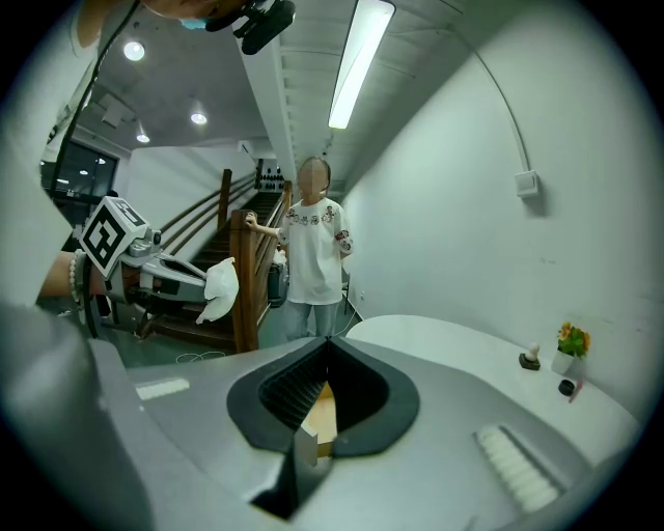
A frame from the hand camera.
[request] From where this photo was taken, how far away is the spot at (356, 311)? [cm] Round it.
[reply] 217 cm
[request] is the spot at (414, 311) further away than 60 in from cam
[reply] No
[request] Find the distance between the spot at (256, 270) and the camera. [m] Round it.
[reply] 1.38 m
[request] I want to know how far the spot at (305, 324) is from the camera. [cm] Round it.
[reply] 105 cm
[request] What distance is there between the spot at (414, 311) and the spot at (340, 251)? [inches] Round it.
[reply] 26 in
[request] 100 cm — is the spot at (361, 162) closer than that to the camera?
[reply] No
